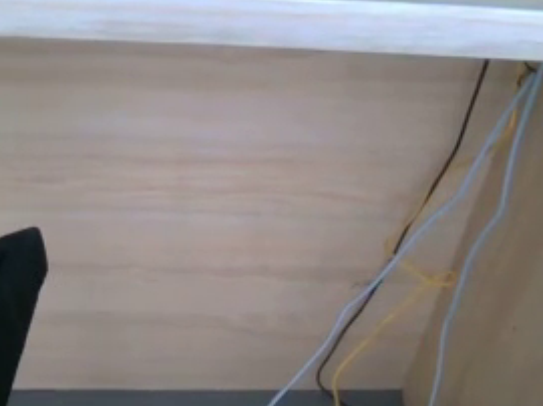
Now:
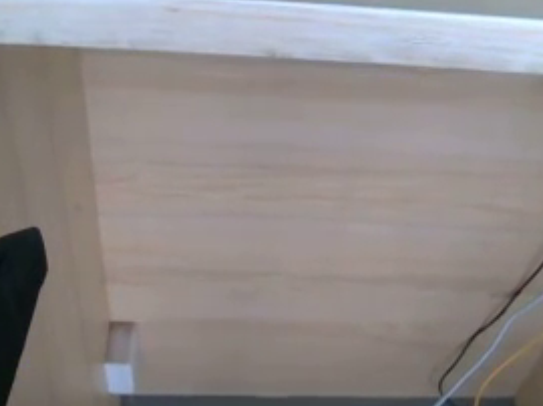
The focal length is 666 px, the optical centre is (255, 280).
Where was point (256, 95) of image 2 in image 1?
[59, 85]
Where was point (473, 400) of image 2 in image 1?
[359, 394]
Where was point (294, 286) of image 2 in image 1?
[148, 276]
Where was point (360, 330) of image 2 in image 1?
[228, 321]
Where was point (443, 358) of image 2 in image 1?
[320, 350]
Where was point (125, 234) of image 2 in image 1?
out of view
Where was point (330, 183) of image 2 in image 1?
[156, 172]
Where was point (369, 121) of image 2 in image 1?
[179, 109]
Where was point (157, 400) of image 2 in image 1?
[40, 390]
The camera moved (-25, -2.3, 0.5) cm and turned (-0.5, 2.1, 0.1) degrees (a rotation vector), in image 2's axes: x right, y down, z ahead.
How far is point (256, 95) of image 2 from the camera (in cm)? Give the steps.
In image 1: (59, 85)
Lens distortion: small
Without the rotation = (59, 85) rotated by (0.5, -2.1, -0.1) degrees = (31, 77)
Parallax in x = 31 − 256 = -225 px
Pixels from centre = 31 − 255 = -224 px
Depth = (focal length × move right − pixels from centre × move ahead) ÷ parallax = (666 × (-25) − (-224) × 0.5) ÷ (-225) = (-16650 − (-112)) ÷ (-225) = -16538 ÷ (-225) = 73.5 cm
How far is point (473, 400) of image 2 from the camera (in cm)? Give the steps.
In image 1: (359, 394)
Lens distortion: small
Without the rotation = (359, 394) rotated by (0.5, -2.1, -0.1) degrees = (334, 387)
Parallax in x = 334 − 473 = -139 px
Pixels from centre = 334 − 255 = 79 px
Depth = (focal length × move right − pixels from centre × move ahead) ÷ parallax = (666 × (-25) − 79 × 0.5) ÷ (-139) = (-16650 − 39.5) ÷ (-139) = -16689.5 ÷ (-139) = 120.1 cm
